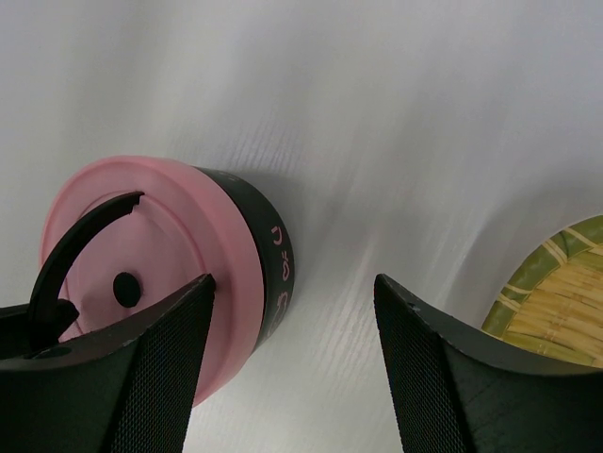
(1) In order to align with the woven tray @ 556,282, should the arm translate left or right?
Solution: right
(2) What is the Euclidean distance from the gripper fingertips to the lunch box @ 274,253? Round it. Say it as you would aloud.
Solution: four centimetres
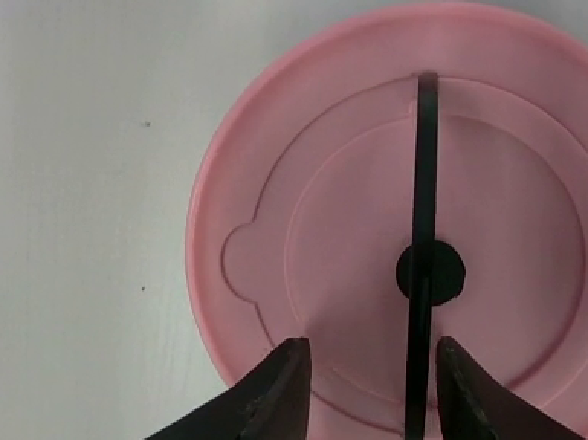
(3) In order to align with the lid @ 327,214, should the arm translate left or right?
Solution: left
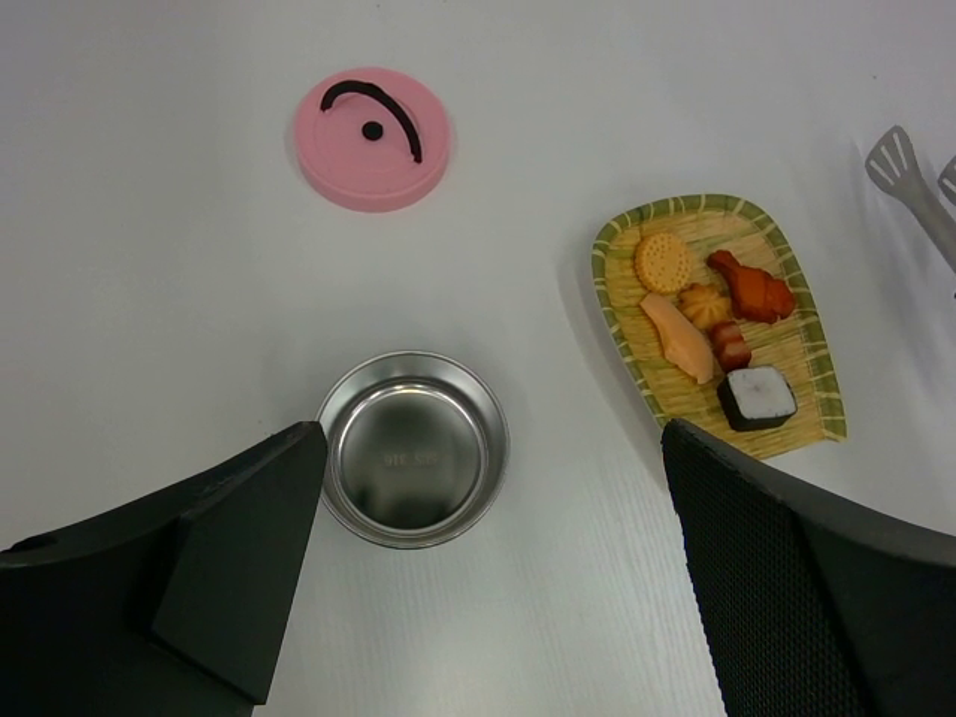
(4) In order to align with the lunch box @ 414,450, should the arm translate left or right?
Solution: left
